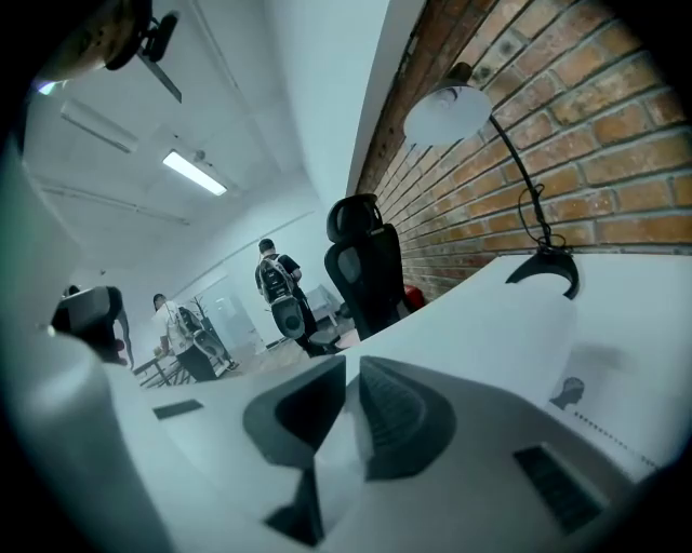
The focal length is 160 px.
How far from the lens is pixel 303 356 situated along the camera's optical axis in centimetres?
214.3

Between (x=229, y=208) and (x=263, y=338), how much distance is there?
297.5 cm

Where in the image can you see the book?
(570, 392)

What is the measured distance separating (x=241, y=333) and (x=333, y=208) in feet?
12.991

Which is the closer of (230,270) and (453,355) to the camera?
(453,355)

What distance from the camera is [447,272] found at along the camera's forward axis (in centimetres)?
74.5

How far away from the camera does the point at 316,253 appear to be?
318.4 cm

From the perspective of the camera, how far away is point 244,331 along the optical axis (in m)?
3.223

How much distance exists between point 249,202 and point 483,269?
3970mm

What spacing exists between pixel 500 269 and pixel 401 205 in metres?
0.646

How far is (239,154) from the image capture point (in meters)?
1.977

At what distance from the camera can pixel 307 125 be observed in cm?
120.2

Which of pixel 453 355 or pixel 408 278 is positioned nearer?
pixel 453 355

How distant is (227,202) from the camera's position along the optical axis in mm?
2958

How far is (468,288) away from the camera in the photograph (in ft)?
1.144

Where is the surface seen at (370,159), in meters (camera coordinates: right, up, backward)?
(0.116, 0.709, -0.895)

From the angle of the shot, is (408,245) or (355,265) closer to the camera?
(355,265)

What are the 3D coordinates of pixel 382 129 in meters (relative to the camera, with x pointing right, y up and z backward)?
(0.146, 0.689, -0.623)
